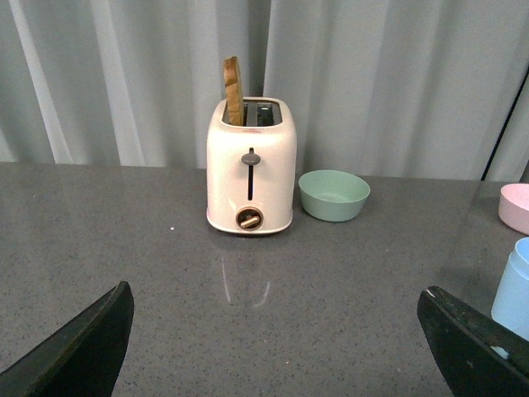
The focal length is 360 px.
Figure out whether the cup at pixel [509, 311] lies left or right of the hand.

right

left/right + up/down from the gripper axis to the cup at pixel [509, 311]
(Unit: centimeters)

28.7 cm to the right, then 21.1 cm down

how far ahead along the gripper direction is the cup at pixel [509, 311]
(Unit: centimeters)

around 21.1 cm

